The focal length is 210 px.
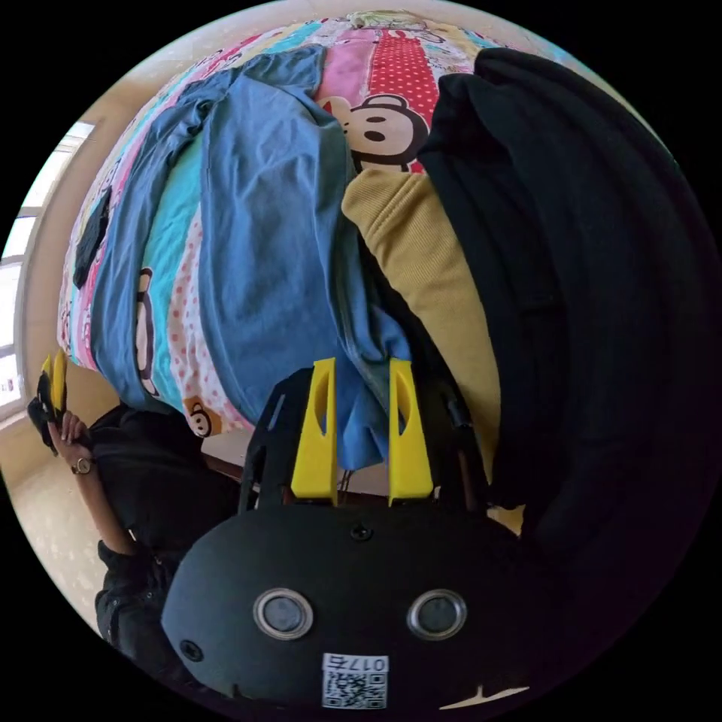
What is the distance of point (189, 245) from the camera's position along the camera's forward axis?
0.596 feet

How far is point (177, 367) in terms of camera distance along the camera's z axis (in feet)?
0.674

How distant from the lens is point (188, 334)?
19.6 centimetres
